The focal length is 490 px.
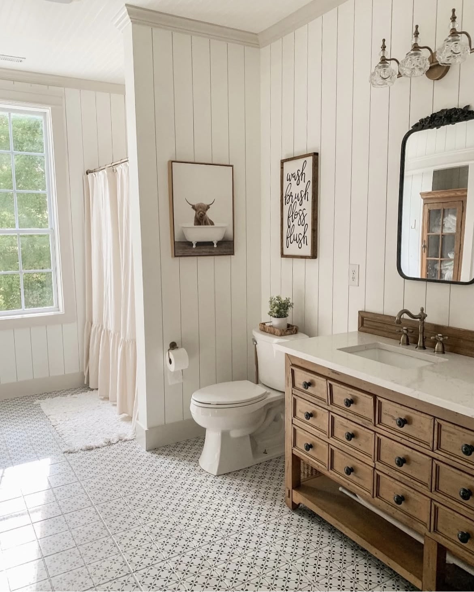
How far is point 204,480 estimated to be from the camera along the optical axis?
8.73ft

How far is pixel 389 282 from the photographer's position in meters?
2.43

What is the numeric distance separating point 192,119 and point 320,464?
2.15 meters

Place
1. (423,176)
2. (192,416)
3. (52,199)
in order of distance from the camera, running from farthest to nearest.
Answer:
(52,199) → (192,416) → (423,176)

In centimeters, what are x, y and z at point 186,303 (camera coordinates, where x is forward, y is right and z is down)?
(313, -32, 5)

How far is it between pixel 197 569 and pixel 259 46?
304 centimetres

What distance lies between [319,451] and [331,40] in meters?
2.15

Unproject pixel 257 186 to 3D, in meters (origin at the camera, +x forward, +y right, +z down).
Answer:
(3.34, 0.14, -0.75)

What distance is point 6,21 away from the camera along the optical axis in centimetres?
288

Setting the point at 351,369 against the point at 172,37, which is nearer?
the point at 351,369

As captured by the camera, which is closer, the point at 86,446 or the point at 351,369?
the point at 351,369

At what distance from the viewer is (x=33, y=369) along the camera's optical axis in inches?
160

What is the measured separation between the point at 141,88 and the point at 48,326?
7.21 feet

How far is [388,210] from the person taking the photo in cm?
240

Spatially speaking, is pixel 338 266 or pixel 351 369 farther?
pixel 338 266

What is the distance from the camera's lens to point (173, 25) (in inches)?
114

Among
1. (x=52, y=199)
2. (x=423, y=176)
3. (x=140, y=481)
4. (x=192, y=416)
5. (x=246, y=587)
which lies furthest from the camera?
(x=52, y=199)

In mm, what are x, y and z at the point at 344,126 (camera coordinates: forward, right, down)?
(2625, 578, -917)

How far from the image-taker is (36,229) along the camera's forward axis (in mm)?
4055

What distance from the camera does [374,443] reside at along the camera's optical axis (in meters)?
1.86

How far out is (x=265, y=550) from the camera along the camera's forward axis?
2059 mm

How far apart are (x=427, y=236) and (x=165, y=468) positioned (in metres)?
1.90

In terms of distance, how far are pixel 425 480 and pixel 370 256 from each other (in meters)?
1.20
